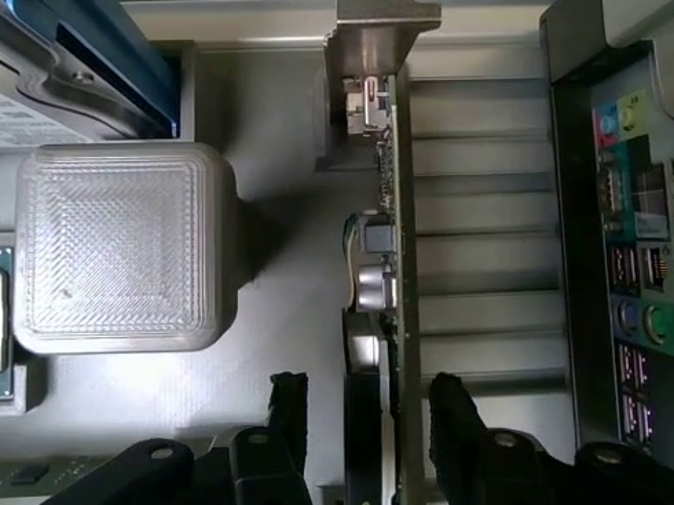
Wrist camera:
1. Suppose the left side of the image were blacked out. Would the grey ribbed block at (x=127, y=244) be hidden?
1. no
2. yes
2. yes
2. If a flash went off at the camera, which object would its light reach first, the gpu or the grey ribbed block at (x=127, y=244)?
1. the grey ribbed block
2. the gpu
1. the grey ribbed block
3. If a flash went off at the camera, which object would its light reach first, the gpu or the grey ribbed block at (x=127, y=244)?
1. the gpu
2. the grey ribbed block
2. the grey ribbed block
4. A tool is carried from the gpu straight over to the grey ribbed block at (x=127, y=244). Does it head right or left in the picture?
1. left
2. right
1. left
